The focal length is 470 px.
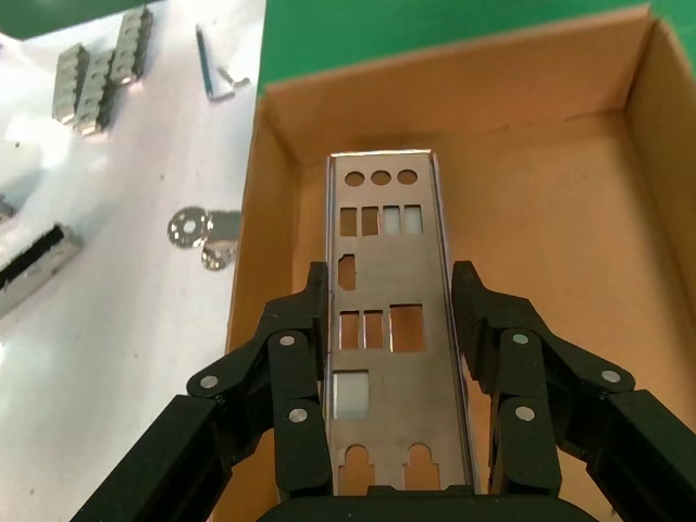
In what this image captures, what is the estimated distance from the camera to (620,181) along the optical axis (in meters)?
0.224

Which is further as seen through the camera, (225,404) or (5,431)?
(5,431)

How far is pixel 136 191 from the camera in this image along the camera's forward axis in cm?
45.6

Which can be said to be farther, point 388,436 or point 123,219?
point 123,219

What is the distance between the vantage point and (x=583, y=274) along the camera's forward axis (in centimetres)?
21.2

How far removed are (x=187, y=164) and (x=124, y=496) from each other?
409 millimetres

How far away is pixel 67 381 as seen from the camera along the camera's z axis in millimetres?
390

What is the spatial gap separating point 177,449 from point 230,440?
0.023m

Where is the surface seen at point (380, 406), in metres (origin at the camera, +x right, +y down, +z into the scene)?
(0.010, 0.044, 0.143)

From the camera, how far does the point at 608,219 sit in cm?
21.8

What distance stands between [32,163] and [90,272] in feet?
0.610

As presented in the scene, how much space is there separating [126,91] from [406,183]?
45.4 centimetres

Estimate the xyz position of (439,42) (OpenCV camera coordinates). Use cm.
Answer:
(5.8, -13.7, 29.6)

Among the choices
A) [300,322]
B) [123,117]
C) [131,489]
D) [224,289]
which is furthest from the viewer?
[123,117]

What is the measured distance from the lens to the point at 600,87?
0.744 feet

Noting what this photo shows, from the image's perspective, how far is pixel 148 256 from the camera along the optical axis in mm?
418

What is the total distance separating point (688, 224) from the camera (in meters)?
0.187
